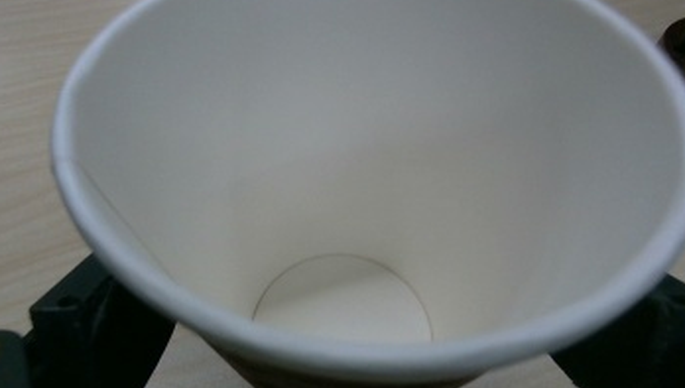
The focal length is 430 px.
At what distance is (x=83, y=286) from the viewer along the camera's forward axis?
0.064 metres

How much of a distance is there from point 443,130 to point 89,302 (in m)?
0.084

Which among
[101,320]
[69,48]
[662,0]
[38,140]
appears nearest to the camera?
[101,320]

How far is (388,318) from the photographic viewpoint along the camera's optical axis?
14.7 centimetres

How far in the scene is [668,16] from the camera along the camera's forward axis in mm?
300

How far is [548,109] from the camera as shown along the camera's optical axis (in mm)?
88

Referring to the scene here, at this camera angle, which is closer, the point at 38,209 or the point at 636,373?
the point at 636,373

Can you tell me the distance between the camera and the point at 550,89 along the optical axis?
8.7cm

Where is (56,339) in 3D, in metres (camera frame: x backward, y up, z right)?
(-0.060, -0.022, -0.043)

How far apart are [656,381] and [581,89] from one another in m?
0.050

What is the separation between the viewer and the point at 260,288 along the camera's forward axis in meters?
0.152

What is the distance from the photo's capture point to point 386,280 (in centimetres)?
16.1

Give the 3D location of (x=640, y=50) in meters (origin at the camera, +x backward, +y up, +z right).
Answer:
(-0.072, 0.023, 0.047)

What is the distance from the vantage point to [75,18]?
28.8cm

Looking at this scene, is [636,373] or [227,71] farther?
[227,71]

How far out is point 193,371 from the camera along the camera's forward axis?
0.140m

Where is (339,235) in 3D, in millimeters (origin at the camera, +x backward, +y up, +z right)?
(-158, -15, -1)

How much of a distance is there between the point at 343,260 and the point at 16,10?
1.014 ft

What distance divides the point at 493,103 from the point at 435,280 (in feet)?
0.205

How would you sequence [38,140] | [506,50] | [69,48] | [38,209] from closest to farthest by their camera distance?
[506,50], [38,209], [38,140], [69,48]

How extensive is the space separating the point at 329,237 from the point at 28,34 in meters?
0.265

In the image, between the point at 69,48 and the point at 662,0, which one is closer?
the point at 69,48

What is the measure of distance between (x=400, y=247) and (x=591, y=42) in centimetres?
8.8
